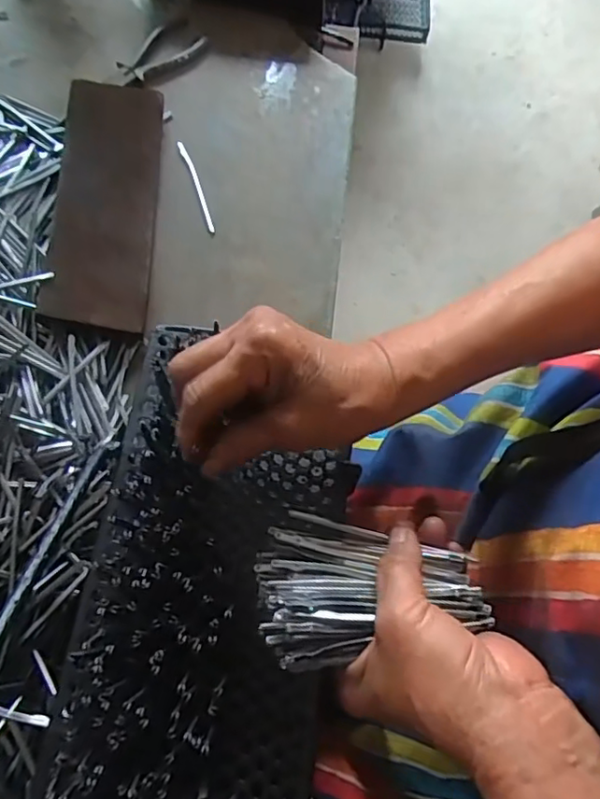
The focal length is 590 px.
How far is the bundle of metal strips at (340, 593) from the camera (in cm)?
30.8
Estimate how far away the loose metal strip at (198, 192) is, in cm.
55.2
